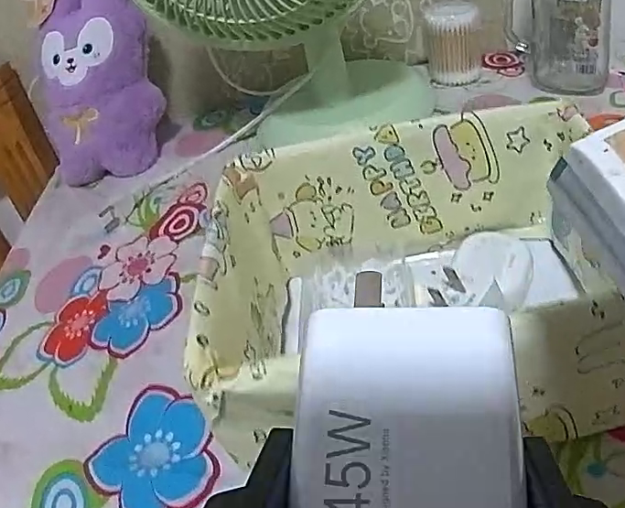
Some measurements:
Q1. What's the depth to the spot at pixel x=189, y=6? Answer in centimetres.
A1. Maybe 38.2 centimetres.

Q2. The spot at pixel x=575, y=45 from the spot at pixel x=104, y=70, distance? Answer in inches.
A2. 17.4 inches or so.

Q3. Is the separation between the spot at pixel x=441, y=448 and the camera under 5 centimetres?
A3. No.

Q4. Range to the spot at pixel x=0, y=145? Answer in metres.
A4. The camera is 0.595 metres from the spot at pixel x=0, y=145.

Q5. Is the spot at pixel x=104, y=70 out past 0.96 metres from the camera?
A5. No.

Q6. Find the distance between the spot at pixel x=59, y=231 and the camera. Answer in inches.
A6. 20.3 inches or so.

